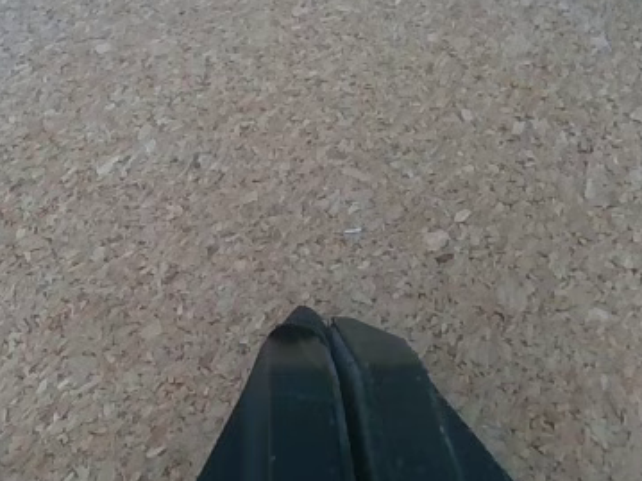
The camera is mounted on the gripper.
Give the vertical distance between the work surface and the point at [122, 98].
About 0.0 centimetres.
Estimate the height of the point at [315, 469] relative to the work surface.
About 3.2 centimetres.
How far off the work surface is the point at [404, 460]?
About 3.1 centimetres.
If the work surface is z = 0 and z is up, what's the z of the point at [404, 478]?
About 3.2 centimetres.
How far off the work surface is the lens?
About 9.6 centimetres.
